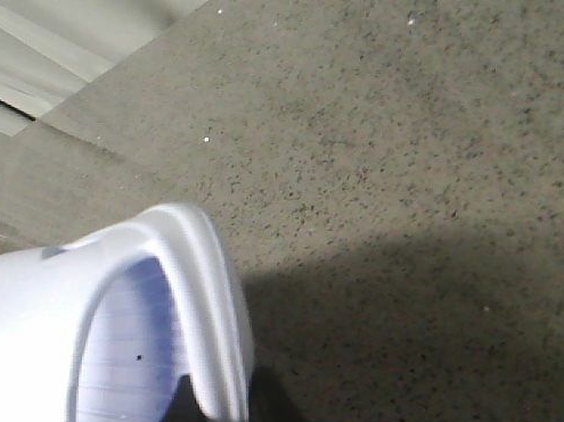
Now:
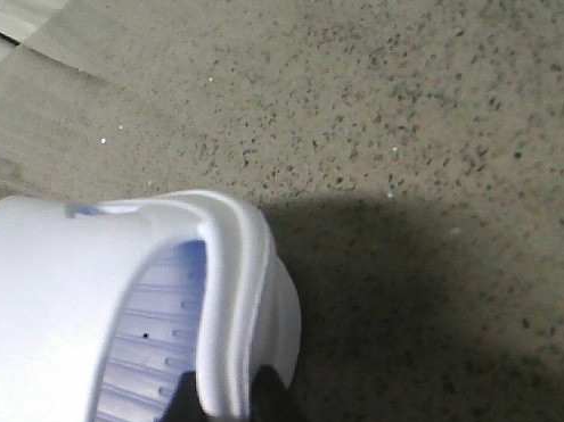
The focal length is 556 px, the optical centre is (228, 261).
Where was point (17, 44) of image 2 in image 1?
[34, 120]
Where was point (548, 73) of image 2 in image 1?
[398, 128]
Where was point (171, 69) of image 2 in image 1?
[176, 134]
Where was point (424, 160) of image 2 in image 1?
[338, 179]
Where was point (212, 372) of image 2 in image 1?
moved
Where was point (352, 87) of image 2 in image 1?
[299, 140]
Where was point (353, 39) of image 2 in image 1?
[299, 112]
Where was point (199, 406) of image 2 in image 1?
on the gripper
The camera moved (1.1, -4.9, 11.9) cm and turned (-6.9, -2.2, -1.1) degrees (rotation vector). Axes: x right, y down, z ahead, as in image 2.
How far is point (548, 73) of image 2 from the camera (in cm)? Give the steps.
Match in image 1: (398, 128)
Lens distortion: small
With the camera's turn undone = (398, 128) rotated by (6.9, 2.2, 1.1) degrees = (432, 56)
Parallax in x = 432 - 548 = -116 px
Pixels from centre = 432 - 228 = 204 px
Depth = (focal length · move right - pixels from centre · move ahead) / parallax = (556 · 1.1 - 204 · 11.9) / (-116) = (611.6 - 2427.6) / (-116) = -1816 / (-116) = 15.7 cm
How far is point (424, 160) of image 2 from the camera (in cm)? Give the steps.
Match in image 1: (338, 179)
Lens distortion: small
With the camera's turn undone = (338, 179) rotated by (6.9, 2.2, 1.1) degrees = (366, 110)
Parallax in x = 366 - 424 = -58 px
Pixels from centre = 366 - 228 = 138 px
Depth = (focal length · move right - pixels from centre · move ahead) / parallax = (556 · 1.1 - 138 · 11.9) / (-58) = (611.6 - 1642.2) / (-58) = -1030.6 / (-58) = 17.8 cm
